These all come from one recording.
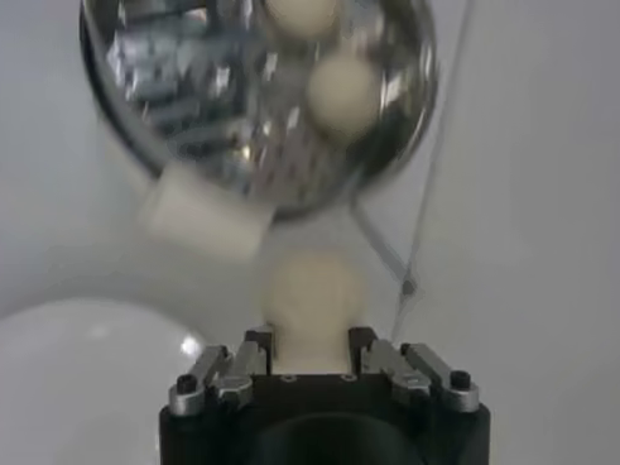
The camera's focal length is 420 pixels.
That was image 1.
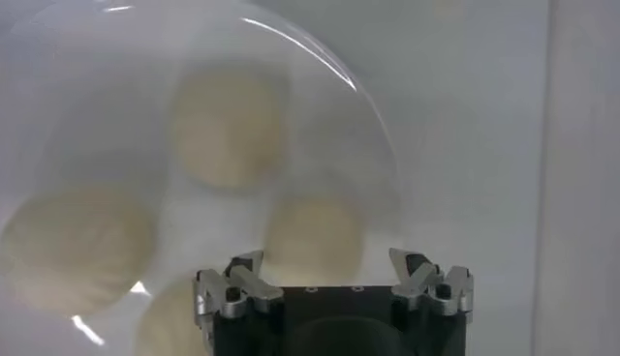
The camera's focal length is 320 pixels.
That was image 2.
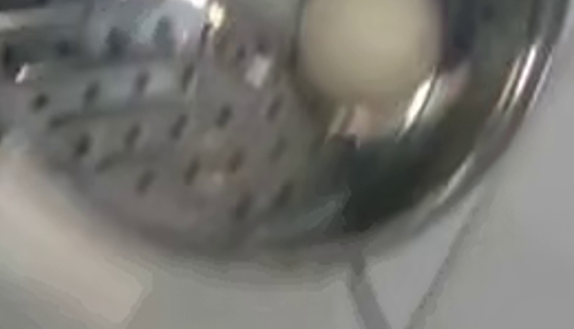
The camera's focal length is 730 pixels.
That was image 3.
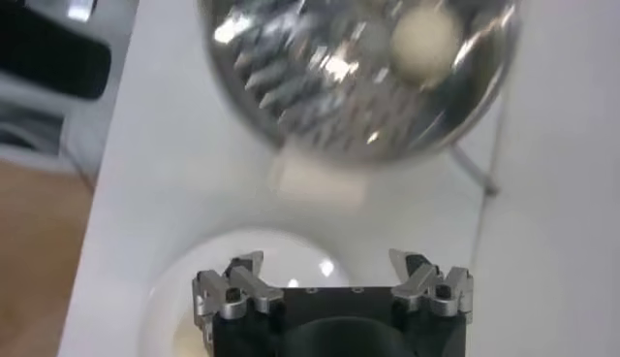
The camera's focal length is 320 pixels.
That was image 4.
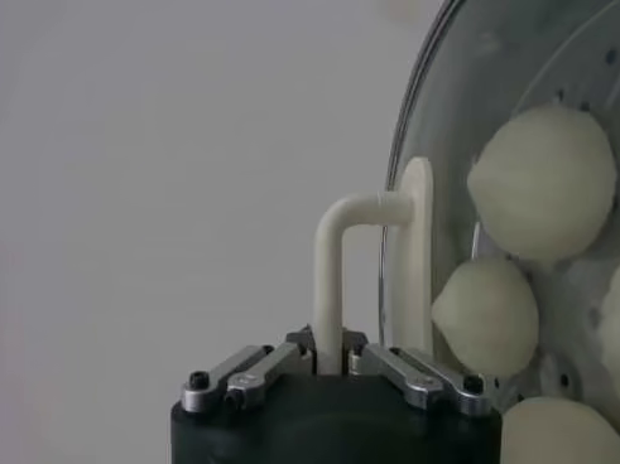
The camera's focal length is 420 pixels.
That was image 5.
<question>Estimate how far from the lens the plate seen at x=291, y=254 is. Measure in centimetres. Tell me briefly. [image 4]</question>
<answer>The depth is 47.0 centimetres.</answer>
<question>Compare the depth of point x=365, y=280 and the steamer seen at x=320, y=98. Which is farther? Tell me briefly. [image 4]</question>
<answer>Farther: point x=365, y=280</answer>
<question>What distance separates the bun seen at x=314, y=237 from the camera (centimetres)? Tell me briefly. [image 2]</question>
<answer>About 25.9 centimetres.</answer>
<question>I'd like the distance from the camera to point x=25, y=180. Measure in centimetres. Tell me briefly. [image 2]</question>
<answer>That's 19.8 centimetres.</answer>
